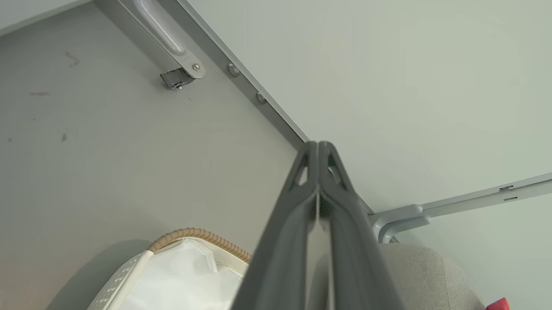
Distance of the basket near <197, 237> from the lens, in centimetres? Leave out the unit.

38.7

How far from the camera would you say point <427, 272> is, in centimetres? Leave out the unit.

54.0

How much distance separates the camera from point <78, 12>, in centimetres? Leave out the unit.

50.7

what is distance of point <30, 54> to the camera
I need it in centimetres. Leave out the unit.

44.0

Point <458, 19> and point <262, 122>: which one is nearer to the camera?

point <458, 19>

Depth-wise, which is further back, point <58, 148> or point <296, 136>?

point <296, 136>

